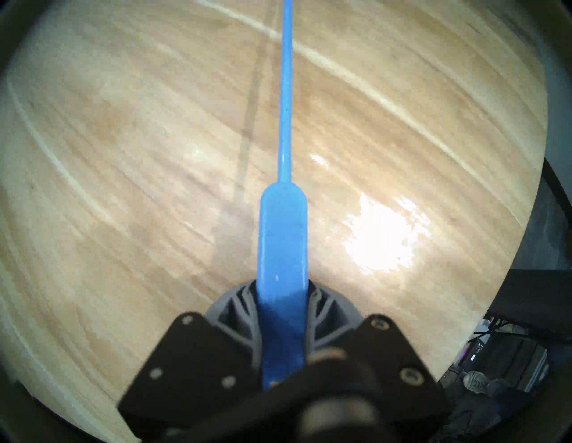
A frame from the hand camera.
A string stretched from pixel <204, 194> to the blue fly swatter at <283, 244> would measure 7.5 cm.
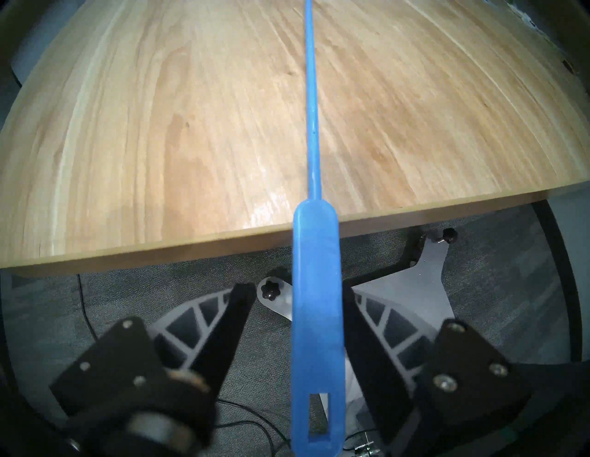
A string stretched from the table at <159, 127> to pixel <257, 100> would measure 6.3 cm.
